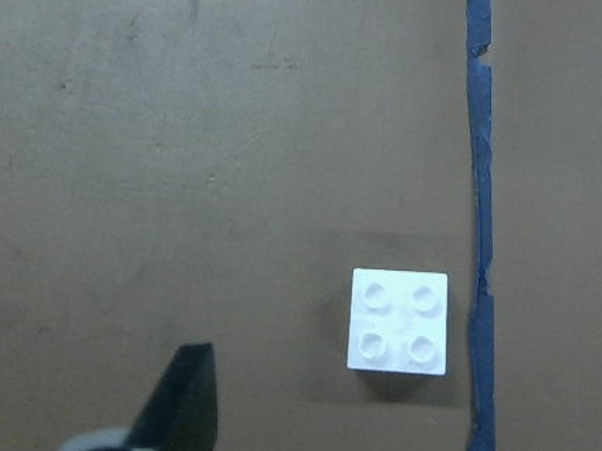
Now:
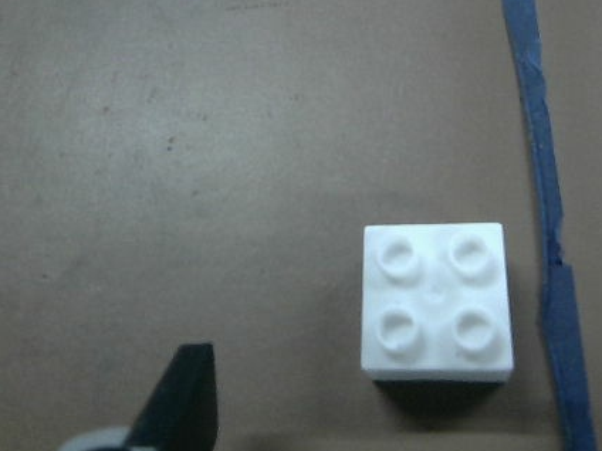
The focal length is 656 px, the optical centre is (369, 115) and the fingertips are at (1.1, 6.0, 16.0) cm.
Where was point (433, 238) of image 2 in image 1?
[400, 283]
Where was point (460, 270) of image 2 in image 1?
[416, 306]
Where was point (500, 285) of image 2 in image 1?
[441, 318]
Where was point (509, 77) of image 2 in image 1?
[465, 147]
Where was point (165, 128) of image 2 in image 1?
[205, 165]
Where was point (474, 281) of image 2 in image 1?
[425, 314]
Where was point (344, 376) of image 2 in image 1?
[333, 363]
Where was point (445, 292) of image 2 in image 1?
[404, 320]
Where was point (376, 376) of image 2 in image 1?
[356, 369]
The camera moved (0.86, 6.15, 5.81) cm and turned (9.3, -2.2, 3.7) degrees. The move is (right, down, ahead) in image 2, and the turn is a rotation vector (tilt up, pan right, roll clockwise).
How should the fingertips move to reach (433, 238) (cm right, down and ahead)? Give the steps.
In image 1: (400, 283)
Lens distortion: small
Corrected for the turn = (400, 283) rotated by (-9.3, 2.2, -3.7) degrees = (443, 400)
Parallax in y = 400 - 238 = 162 px
Pixels from centre = 400 - 115 = 285 px
Depth = (focal length · move down - pixels from centre · move ahead) / parallax = (656 · 6.15 - 285 · 5.81) / 162 = (4034.4 - 1655.85) / 162 = 2378.55 / 162 = 14.7 cm
Right of the camera = (x - centre x) · depth / focal length = (433 - 369) · 14.7 / 656 = 1.4 cm
Down from the camera = (y - centre y) · depth / focal length = (238 - 115) · 14.7 / 656 = 2.8 cm
Offset = (right, down, depth) - fingertips = (1.4, 2.8, 14.7) - (1.1, 6.0, 16.0) = (0.3, -3.2, -1.3) cm
Between the fingers? no
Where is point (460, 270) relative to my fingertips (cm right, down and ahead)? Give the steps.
In image 1: (416, 306)
Lens distortion: small
Corrected for the turn = (416, 306) rotated by (-9.3, 2.2, -3.7) degrees = (462, 425)
Parallax in y = 425 - 270 = 155 px
Pixels from centre = 425 - 115 = 310 px
Depth = (focal length · move down - pixels from centre · move ahead) / parallax = (656 · 6.15 - 310 · 5.81) / 155 = (4034.4 - 1801.1) / 155 = 2233.3 / 155 = 14.4 cm
Right of the camera = (x - centre x) · depth / focal length = (460 - 369) · 14.4 / 656 = 2.0 cm
Down from the camera = (y - centre y) · depth / focal length = (270 - 115) · 14.4 / 656 = 3.4 cm
Offset = (right, down, depth) - fingertips = (2.0, 3.4, 14.4) - (1.1, 6.0, 16.0) = (0.9, -2.6, -1.6) cm
Between the fingers? no
